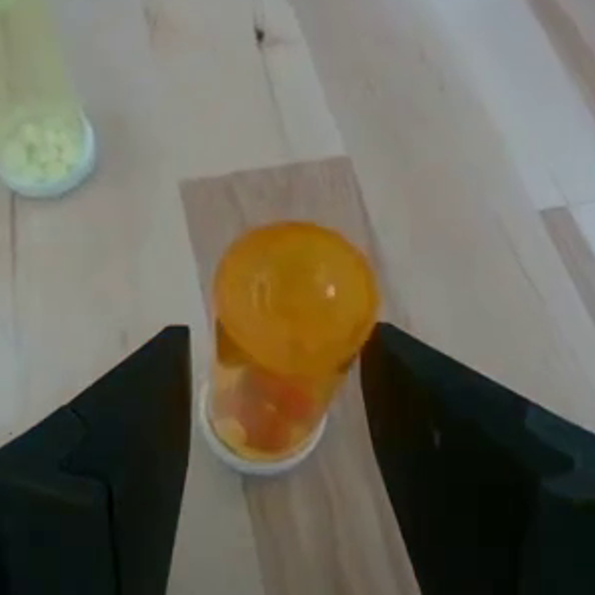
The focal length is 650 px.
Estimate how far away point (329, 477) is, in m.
0.13
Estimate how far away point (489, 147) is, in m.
0.18
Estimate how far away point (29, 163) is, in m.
0.16
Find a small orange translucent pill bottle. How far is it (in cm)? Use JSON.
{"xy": [293, 287], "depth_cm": 8.7}
